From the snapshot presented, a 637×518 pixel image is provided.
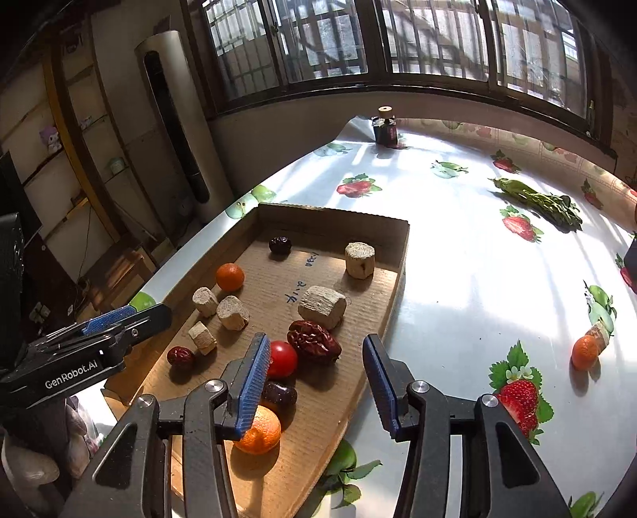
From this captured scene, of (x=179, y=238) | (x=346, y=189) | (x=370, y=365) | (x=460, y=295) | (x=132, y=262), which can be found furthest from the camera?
(x=179, y=238)

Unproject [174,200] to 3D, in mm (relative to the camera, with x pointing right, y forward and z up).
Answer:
(-1137, 1679, 603)

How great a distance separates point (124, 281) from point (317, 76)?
1575 millimetres

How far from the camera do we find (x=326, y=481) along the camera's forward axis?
122 millimetres

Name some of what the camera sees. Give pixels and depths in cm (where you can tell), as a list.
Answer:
- dark bottle (385, 128): 48.2 cm
- loose tangerine (585, 353)
- red tomato (282, 359): 16.2 cm
- large red date (315, 343): 17.3 cm
- dark date (279, 395): 15.1 cm

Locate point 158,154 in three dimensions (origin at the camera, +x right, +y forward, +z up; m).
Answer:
(-1.178, 1.405, 0.908)

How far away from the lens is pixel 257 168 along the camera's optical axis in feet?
5.625

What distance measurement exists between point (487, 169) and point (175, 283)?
59.0cm

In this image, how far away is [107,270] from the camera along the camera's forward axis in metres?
0.976

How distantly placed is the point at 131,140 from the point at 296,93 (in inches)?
48.30

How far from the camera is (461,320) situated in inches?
7.31

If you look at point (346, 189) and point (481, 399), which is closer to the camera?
point (481, 399)

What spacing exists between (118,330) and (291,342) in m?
0.124

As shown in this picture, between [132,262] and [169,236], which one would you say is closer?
[132,262]

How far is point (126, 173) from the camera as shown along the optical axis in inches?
50.76

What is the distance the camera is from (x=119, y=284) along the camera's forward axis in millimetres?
873

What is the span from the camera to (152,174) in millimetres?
1443

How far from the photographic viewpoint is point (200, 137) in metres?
1.462
